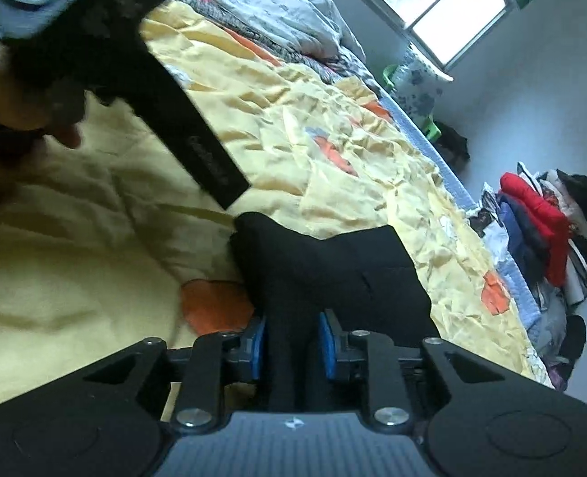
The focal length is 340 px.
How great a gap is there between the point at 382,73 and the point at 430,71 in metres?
0.341

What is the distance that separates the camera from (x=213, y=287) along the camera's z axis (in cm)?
16.8

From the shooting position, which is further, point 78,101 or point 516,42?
point 516,42

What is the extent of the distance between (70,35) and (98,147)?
11.8 centimetres

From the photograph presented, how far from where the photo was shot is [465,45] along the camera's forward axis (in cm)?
212.4

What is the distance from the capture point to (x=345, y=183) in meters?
0.359

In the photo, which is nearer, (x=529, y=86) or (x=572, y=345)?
(x=572, y=345)

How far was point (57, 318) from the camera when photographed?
105mm

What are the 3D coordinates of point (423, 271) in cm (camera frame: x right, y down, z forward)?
(14.2, 3.6, 35.0)

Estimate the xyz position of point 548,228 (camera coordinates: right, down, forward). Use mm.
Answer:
(1323, -54, 1395)

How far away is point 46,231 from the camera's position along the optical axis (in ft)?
0.396

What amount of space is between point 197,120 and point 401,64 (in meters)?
2.333

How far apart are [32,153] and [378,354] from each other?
0.589 feet

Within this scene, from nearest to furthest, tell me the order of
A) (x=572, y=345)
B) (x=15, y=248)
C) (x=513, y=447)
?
(x=513, y=447)
(x=15, y=248)
(x=572, y=345)

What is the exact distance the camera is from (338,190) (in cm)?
33.2

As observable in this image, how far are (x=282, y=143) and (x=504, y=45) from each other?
2.982 metres

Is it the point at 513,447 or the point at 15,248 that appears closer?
the point at 513,447

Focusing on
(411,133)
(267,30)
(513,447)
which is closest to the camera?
(513,447)

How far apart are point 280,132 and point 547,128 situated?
2743 millimetres

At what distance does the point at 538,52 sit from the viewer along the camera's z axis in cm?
209.0

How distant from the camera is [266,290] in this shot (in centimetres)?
16.1

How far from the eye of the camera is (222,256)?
185 millimetres

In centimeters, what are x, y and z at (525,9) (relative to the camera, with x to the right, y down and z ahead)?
(195.7, -193.9, 184.8)
